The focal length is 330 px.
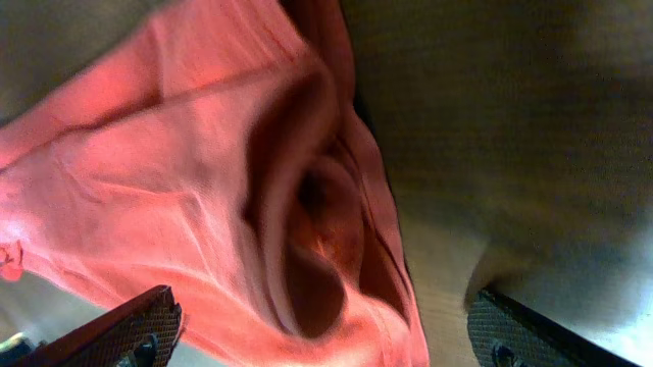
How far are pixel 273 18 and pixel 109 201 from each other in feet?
0.455

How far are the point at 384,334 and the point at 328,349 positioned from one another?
3.4 centimetres

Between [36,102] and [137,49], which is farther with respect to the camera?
[36,102]

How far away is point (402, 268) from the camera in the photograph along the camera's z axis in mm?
104

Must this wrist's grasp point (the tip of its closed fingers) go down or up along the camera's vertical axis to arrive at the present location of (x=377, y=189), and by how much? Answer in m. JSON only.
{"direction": "up", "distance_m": 0.033}

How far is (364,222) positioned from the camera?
100 millimetres

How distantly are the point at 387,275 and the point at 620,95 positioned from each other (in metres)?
0.069

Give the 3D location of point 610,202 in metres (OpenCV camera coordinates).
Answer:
(0.062, 0.004, 0.070)

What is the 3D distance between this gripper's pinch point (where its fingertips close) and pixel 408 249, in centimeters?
3.1

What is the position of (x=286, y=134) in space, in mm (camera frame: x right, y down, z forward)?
(-8, -10, 70)

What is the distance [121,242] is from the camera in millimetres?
168

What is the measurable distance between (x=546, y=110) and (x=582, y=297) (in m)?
0.048

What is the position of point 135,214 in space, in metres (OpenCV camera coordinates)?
(-0.088, 0.015, 0.154)

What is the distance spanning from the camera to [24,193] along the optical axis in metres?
0.224

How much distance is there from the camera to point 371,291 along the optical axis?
3.65 inches

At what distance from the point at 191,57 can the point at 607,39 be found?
0.341 feet

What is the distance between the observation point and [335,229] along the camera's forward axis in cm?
8.6

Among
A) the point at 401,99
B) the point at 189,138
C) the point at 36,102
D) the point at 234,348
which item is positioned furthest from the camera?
the point at 36,102

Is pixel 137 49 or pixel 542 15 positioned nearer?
pixel 542 15

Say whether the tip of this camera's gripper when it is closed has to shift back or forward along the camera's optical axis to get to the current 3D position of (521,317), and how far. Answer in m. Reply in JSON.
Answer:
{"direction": "back", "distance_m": 0.022}

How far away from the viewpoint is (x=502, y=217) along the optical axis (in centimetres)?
8.4

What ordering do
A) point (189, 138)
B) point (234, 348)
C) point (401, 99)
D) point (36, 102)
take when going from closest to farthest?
point (401, 99)
point (189, 138)
point (234, 348)
point (36, 102)

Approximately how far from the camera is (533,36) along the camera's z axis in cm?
6.6

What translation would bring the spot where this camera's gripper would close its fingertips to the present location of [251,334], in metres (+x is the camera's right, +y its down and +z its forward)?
(-0.036, 0.043, 0.073)

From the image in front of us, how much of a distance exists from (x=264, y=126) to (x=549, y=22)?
6.0 cm

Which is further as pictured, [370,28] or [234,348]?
[234,348]

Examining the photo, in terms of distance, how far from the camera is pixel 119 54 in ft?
0.433
